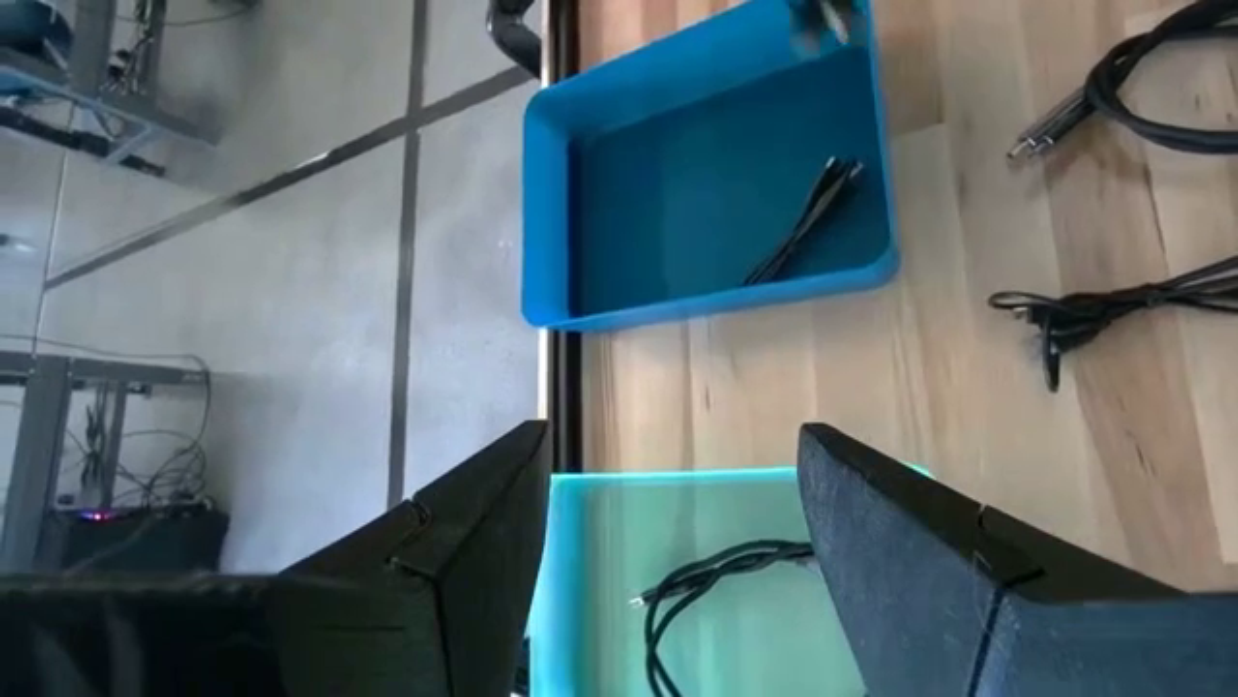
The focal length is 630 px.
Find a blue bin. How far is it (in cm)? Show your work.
Location: (681, 142)
Edges: (525, 187), (885, 135)
Apparent size = √((885 − 525)² + (187 − 135)²) = 364 px
Real size ≈ 25.7 cm
Distance = focal length × real size / apparent size = 630 × 25.7 / 364 = 44.5 cm
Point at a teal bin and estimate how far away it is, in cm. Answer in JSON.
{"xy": [755, 641], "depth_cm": 38.9}
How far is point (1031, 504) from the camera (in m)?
0.33
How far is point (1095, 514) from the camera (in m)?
0.31
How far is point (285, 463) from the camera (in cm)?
234.2
